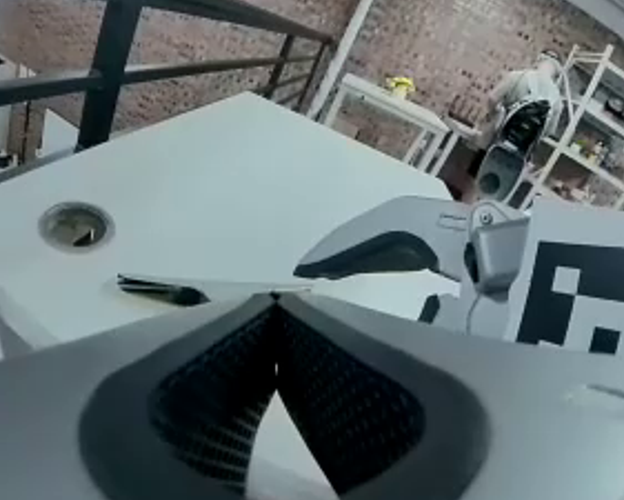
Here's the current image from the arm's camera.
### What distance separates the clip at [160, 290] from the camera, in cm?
25.4 cm.

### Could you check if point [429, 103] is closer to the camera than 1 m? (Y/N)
N.

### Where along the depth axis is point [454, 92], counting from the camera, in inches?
116.5 in.

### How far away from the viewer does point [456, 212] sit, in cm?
18.2 cm.

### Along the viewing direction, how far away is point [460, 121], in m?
3.101 m.

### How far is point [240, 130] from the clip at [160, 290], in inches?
16.4 in.

